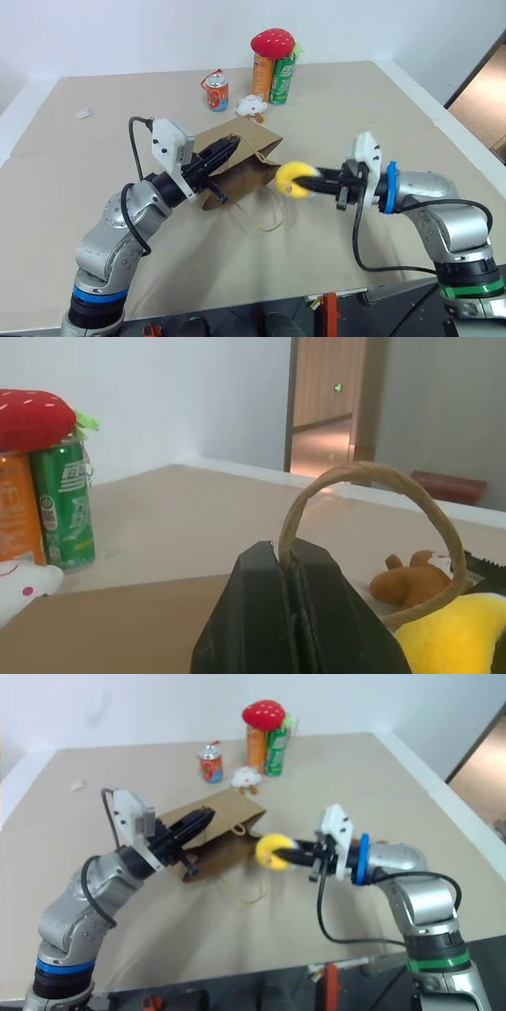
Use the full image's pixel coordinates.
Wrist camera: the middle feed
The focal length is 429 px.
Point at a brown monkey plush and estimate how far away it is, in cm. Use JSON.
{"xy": [414, 579], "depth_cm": 39.8}
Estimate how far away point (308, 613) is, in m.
0.067
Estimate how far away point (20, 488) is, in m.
0.419
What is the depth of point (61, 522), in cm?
45.1
